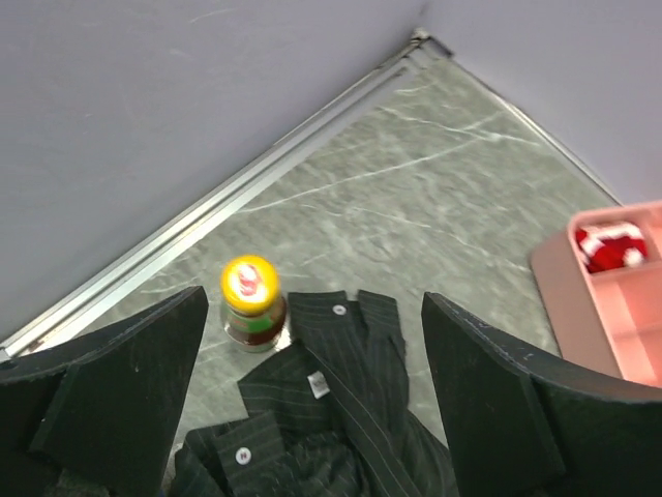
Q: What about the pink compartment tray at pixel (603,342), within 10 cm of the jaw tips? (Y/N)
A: N
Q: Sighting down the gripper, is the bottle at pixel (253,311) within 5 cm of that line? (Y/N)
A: N
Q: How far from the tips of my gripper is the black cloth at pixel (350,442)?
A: ~19.5 cm
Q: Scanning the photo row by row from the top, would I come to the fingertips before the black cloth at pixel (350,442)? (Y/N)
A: Y
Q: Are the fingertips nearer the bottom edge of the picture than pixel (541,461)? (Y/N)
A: N
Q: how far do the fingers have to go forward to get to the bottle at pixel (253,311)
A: ~3.8 cm
